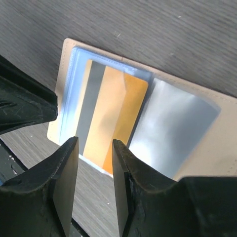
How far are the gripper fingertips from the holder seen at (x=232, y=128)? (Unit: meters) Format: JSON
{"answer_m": 0.091}
